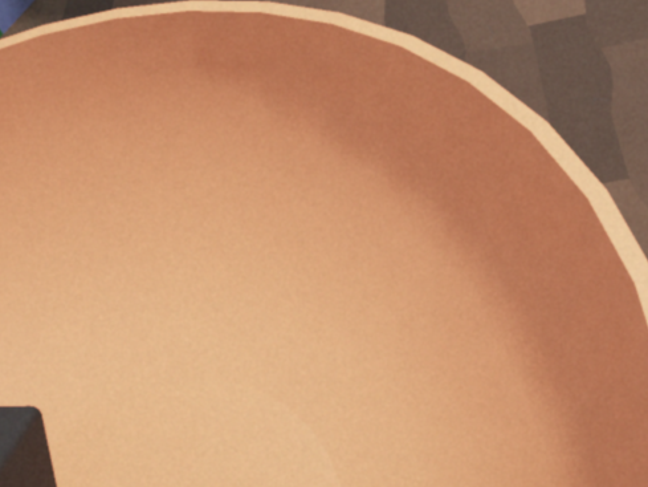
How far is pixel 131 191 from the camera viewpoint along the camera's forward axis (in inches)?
7.53

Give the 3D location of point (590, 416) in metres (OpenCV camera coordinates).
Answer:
(0.040, 0.026, 0.124)

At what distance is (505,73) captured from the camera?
21.9cm

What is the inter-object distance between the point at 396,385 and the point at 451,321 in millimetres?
18

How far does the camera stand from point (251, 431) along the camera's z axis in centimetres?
17.2

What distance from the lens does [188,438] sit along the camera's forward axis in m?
0.175

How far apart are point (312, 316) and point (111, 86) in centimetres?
6.5

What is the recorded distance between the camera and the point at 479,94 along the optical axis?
0.135 m

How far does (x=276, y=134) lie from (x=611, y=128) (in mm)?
83

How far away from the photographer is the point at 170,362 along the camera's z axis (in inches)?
7.32

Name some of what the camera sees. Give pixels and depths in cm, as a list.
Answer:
- bowl (256,305): 18.5 cm

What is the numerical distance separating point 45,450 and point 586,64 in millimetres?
161

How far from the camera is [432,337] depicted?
0.525 ft

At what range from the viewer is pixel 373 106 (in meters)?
0.160

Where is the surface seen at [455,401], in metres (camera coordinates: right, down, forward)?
(0.024, 0.029, 0.153)
